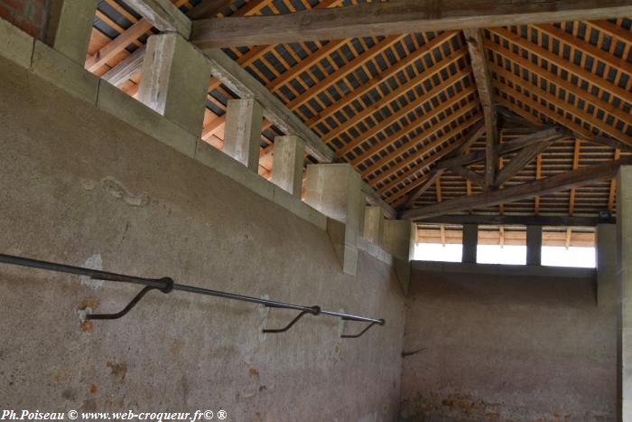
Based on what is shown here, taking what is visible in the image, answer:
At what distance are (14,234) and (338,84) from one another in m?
5.16

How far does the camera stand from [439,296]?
1175cm

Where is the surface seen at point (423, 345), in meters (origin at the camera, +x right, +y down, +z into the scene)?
(2.12, 2.64, 11.54)

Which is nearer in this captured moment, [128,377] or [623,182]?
[128,377]

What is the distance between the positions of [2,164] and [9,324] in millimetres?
877

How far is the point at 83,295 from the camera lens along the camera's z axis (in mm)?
3709

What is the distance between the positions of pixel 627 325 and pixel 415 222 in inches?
231

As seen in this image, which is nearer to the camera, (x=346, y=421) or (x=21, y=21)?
(x=21, y=21)

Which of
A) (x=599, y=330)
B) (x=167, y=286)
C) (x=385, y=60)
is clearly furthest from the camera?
(x=599, y=330)

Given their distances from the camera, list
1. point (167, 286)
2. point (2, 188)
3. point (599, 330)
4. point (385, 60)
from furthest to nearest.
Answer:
point (599, 330) > point (385, 60) > point (167, 286) > point (2, 188)

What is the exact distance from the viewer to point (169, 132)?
489 centimetres

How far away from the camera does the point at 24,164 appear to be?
11.0ft

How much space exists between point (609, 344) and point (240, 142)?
823 centimetres

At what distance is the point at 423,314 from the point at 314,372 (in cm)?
502

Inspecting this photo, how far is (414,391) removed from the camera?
11.3 metres

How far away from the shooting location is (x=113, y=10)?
16.6 feet

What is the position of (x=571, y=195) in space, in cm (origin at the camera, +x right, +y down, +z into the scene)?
(491, -30, 1129)

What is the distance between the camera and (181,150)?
5.02 m

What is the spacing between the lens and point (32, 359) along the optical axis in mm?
3350

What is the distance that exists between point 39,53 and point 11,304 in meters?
1.58

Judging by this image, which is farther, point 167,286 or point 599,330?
point 599,330

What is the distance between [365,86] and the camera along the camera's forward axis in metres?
7.86

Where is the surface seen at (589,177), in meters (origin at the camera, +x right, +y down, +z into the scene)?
(4.20, -0.51, 9.03)
